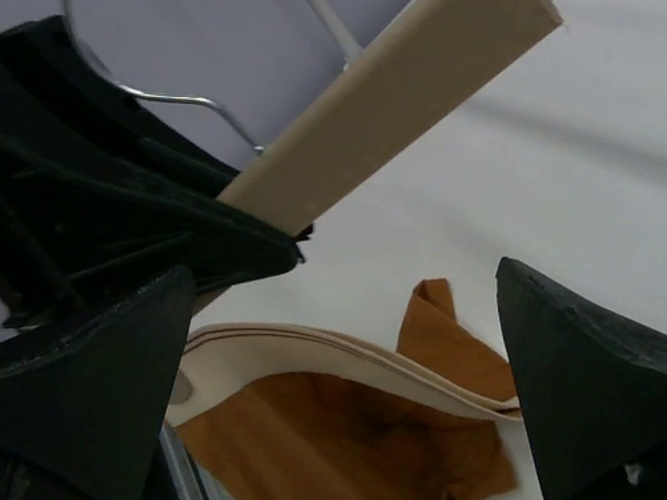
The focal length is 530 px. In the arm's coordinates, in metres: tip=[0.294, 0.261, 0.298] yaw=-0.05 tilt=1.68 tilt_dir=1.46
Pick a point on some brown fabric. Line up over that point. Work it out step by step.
Brown fabric: at (410, 475)
Spot straight below the gripper: below the image
Error right in the image ~ -0.110 m
Error up in the image ~ 0.046 m
Image right, in the arm's axes = (cos(yaw), sin(yaw)) = (cos(-0.05), sin(-0.05)) = (0.999, -0.050)
Image up, in the arm's axes = (-sin(yaw), cos(yaw)) = (0.050, 0.999)
Move = error right * image right + error up * image up = -0.110 * (0.999, -0.050) + 0.046 * (0.050, 0.999) = (-0.108, 0.051) m
New position = tip + move = (0.294, 0.261) + (-0.108, 0.051) = (0.186, 0.312) m
Length of the move = sqrt((-0.108)**2 + 0.051**2) = 0.119 m
Lined up before the move (within 0.02 m)? 0.119 >= 0.02, so no
